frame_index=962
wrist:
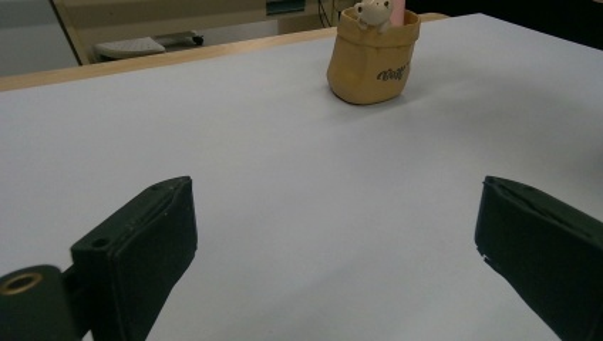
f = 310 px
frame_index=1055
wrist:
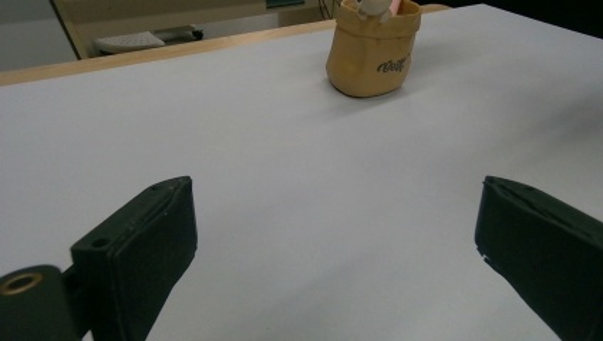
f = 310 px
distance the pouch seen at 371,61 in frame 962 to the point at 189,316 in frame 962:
24.9 centimeters.
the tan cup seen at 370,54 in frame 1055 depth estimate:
28.0 centimeters.
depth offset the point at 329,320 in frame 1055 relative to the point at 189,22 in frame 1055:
-118.8 centimeters.
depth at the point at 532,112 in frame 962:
32.0 centimeters.
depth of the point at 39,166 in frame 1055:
22.3 centimeters.
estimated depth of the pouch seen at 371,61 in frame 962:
28.5 centimeters.
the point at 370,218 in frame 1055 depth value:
19.9 centimeters.
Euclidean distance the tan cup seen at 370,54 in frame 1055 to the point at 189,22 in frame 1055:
131.2 centimeters.
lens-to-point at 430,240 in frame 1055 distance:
18.7 centimeters.
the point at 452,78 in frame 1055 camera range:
35.2 centimeters.
